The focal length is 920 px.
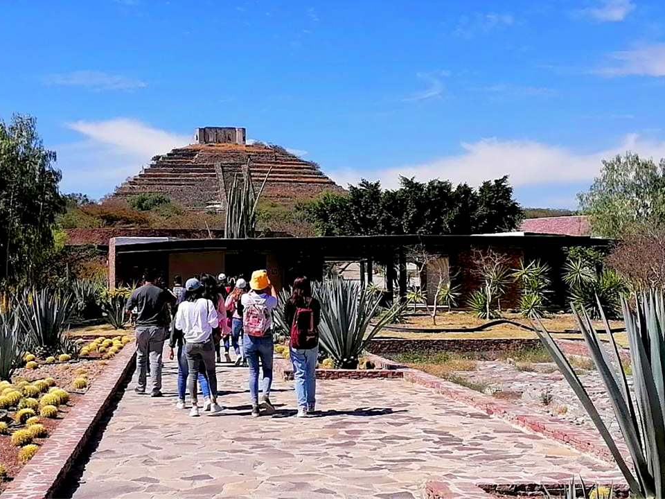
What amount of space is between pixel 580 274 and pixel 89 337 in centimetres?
1524

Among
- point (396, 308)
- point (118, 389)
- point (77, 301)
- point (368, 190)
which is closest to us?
point (118, 389)

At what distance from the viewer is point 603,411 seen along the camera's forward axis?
10420 mm

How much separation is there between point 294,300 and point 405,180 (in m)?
36.0

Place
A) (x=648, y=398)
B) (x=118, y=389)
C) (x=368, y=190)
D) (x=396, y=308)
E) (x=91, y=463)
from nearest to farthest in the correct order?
(x=648, y=398), (x=91, y=463), (x=118, y=389), (x=396, y=308), (x=368, y=190)

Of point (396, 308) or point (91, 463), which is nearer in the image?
point (91, 463)

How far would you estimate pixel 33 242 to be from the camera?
24599 mm

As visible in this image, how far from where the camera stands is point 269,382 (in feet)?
32.4

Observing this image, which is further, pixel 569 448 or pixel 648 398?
pixel 569 448

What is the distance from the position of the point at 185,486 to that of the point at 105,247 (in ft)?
116

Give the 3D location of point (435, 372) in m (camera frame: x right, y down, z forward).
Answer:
(1.62, 1.94, 14.62)

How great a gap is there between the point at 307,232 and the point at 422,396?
43235 millimetres

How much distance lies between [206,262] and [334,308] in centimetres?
1889

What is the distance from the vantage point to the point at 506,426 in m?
8.85

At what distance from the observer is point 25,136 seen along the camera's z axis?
24.7 metres

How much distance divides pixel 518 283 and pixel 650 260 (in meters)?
4.98

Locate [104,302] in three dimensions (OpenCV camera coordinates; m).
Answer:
(-6.15, 1.43, 24.73)

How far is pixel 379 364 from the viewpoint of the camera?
13856 millimetres

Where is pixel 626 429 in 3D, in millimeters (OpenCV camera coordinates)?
(1626, 995, 5184)

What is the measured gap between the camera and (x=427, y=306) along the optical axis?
28.5 metres

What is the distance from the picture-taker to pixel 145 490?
631cm

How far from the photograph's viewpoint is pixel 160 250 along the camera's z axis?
2828 cm

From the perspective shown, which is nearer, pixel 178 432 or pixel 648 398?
pixel 648 398
